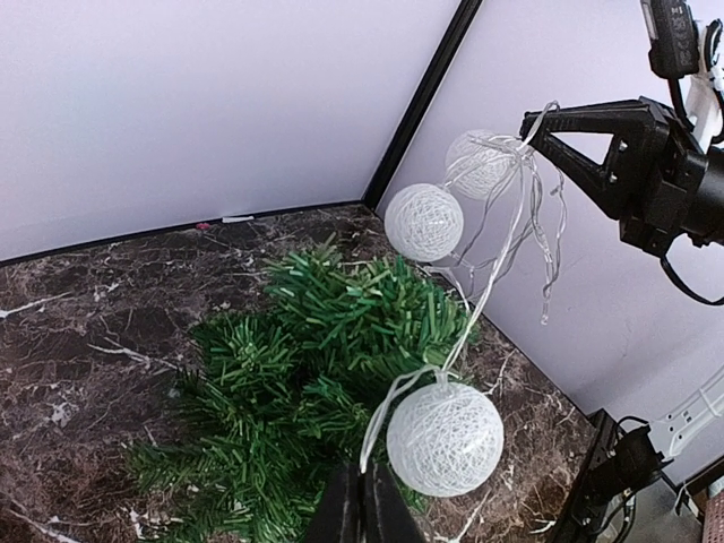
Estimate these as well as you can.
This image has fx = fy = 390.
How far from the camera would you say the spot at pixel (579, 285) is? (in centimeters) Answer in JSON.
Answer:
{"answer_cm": 66.4}
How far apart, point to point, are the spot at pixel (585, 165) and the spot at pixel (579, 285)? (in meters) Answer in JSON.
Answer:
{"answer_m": 0.559}
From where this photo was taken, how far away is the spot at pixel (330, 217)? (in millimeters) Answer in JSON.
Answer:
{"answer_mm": 790}
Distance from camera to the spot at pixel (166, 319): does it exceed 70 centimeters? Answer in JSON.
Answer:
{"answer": false}
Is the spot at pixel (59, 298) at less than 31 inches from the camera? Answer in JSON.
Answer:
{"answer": true}
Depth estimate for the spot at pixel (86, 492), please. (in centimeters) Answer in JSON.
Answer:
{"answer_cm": 26.1}
